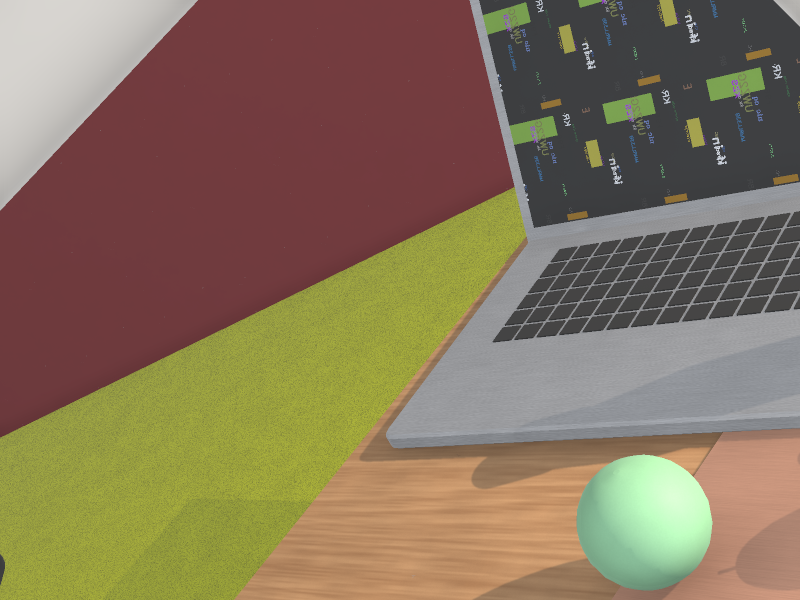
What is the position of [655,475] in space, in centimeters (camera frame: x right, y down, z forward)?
(12.4, 8.5, 71.0)

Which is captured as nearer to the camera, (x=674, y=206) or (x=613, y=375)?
(x=613, y=375)

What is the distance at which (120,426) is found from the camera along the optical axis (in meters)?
3.498

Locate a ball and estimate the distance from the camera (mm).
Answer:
[644,522], 698 mm

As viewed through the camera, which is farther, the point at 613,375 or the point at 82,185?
the point at 82,185

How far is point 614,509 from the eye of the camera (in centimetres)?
70.5

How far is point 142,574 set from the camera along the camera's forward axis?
283.3cm

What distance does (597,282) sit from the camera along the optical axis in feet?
3.328

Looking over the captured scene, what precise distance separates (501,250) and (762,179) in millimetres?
2278

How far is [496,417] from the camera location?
36.65 inches

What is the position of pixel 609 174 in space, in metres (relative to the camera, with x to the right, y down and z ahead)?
(0.152, -0.091, 1.067)

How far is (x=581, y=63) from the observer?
1059mm

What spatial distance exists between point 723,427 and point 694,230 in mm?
228

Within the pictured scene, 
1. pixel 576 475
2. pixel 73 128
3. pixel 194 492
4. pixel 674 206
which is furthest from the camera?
pixel 194 492

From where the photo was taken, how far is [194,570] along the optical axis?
274.7 cm

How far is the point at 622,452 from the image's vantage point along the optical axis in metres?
0.857

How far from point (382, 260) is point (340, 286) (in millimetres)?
120

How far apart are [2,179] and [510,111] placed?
639 millimetres
